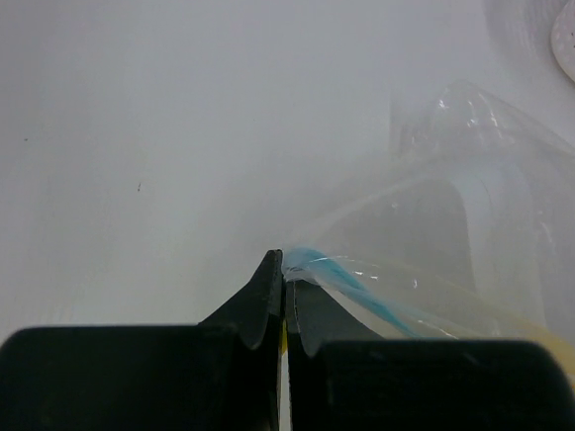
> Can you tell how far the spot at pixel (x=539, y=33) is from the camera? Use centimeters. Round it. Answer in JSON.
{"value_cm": 35}
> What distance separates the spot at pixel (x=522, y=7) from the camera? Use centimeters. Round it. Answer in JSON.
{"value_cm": 36}
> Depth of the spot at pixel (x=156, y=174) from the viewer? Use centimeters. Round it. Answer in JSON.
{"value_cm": 26}
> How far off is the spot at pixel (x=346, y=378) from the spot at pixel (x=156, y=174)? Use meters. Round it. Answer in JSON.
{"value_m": 0.25}
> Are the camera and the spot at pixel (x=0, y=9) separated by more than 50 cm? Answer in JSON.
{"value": false}
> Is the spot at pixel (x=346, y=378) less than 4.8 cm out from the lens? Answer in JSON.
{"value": true}
